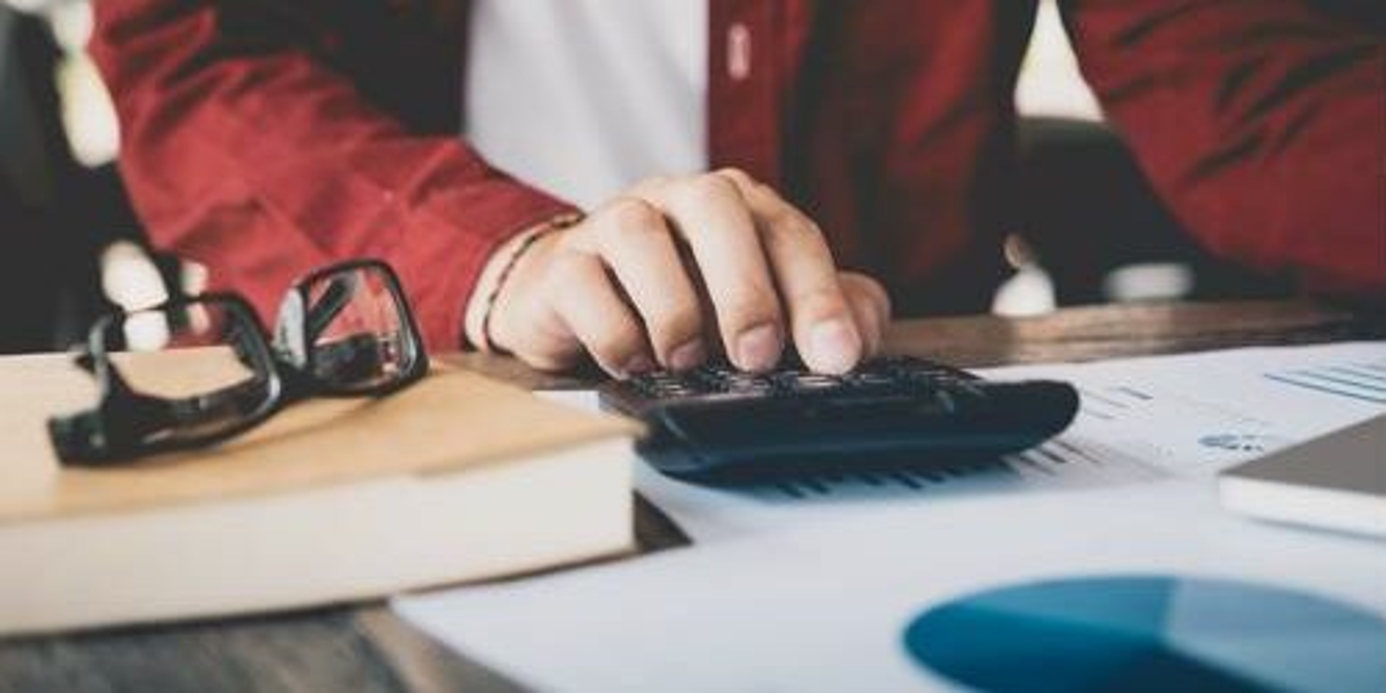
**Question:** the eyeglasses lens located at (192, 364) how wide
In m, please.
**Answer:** Close to 0.055 m.

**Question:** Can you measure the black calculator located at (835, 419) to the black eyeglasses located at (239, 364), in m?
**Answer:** Best guess: 0.188 m.

